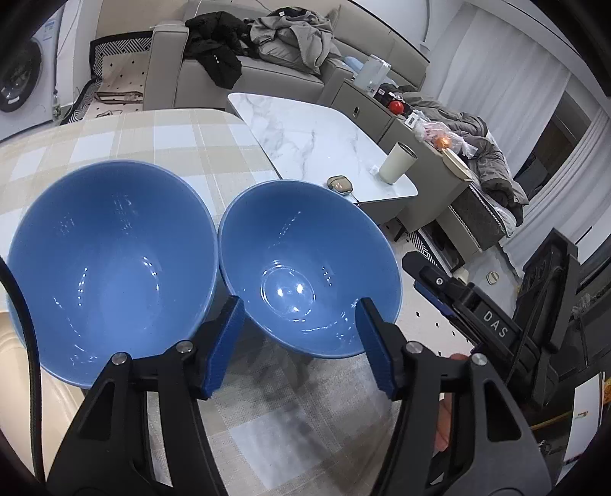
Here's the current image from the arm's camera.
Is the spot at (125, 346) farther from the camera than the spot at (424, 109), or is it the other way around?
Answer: The spot at (424, 109)
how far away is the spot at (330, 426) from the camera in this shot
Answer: Approximately 22 cm
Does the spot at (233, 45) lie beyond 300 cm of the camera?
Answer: No
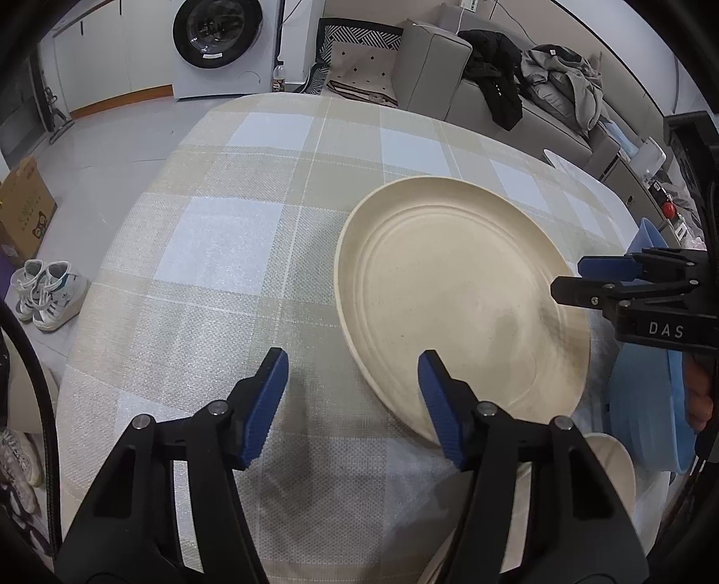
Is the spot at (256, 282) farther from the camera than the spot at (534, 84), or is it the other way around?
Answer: The spot at (534, 84)
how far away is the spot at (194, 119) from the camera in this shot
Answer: Approximately 126 cm
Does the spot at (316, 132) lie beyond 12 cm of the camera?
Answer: Yes
